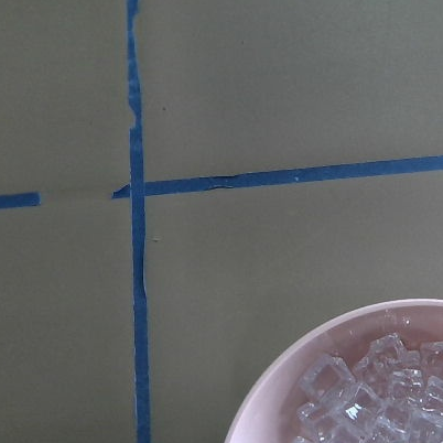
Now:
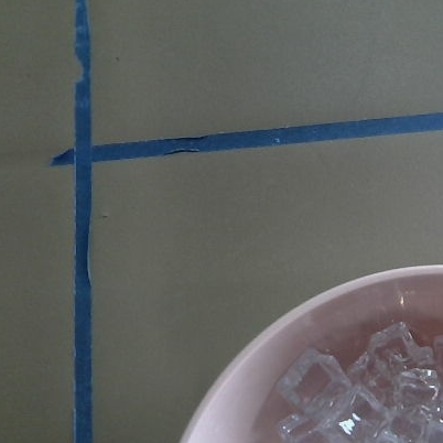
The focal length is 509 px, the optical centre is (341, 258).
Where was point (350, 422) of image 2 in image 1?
[354, 410]
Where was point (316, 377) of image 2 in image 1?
[328, 375]
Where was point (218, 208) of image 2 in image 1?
[248, 235]
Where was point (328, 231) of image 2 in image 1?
[338, 255]
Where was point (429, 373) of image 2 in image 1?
[415, 372]
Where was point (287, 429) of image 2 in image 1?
[305, 414]
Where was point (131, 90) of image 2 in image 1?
[176, 136]
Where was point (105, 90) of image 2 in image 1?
[154, 135]
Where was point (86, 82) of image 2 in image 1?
[138, 128]
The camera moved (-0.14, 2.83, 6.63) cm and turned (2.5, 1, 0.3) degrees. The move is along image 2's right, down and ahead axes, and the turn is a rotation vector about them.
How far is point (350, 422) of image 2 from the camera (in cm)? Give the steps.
Match in image 1: (354, 410)
Lens distortion: small
With the camera's turn undone = (354, 410) rotated by (-2.5, -1, -0.3) degrees = (346, 434)
Disparity in y = 434 - 422 = 12 px
Pixels from centre = 434 - 258 = 176 px
Depth = (focal length * move down - pixels from centre * move ahead) / disparity = (509 * 2.83 - 176 * 6.63) / 12 = (1440.47 - 1166.88) / 12 = 273.59 / 12 = 22.8 cm
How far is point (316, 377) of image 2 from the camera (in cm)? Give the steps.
Match in image 1: (328, 375)
Lens distortion: small
With the camera's turn undone = (328, 375) rotated by (-2.5, -1, -0.3) degrees = (320, 399)
Disparity in y = 399 - 377 = 22 px
Pixels from centre = 399 - 258 = 141 px
Depth = (focal length * move down - pixels from centre * move ahead) / disparity = (509 * 2.83 - 141 * 6.63) / 22 = (1440.47 - 934.83) / 22 = 505.64 / 22 = 23.0 cm
